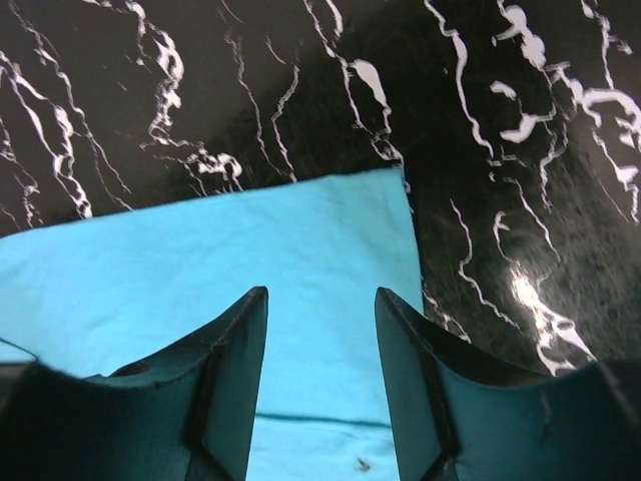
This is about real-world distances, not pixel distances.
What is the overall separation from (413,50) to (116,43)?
185mm

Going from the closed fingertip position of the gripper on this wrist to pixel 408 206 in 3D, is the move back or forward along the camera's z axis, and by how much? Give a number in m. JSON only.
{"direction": "forward", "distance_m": 0.066}

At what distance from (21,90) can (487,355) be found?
0.35 meters

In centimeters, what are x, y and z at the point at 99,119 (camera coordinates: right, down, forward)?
(-15.5, -8.6, 26.8)

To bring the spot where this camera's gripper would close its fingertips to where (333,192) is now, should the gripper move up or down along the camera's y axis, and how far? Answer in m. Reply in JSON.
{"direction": "up", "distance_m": 0.049}

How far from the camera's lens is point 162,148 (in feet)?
0.85

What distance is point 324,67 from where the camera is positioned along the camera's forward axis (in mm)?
207

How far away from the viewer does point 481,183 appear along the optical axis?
200 mm

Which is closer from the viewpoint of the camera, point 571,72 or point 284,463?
point 571,72

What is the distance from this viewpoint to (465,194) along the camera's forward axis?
0.20 m

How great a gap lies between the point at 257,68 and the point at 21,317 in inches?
13.38

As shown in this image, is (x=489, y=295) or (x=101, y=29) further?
(x=101, y=29)

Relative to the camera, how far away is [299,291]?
0.842 feet

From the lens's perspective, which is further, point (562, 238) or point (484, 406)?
point (562, 238)

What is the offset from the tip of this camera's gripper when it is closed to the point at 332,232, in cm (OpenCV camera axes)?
(0.6, -2.6, 8.7)

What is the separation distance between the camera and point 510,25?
0.17 meters

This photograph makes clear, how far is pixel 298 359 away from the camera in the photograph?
27.5 cm

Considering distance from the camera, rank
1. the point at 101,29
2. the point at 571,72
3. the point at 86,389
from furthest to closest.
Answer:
the point at 101,29
the point at 571,72
the point at 86,389

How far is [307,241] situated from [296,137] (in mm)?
62

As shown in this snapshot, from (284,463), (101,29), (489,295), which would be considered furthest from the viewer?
(284,463)

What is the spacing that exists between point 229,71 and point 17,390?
224 mm

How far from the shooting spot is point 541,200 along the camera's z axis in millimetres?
193

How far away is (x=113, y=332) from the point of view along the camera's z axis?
333mm

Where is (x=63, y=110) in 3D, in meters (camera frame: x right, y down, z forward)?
(-0.186, -0.095, 0.276)

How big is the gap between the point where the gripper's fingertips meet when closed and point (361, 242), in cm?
8.8

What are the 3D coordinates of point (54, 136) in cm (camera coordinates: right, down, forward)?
(-20.0, -8.0, 28.7)

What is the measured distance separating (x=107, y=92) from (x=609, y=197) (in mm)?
299
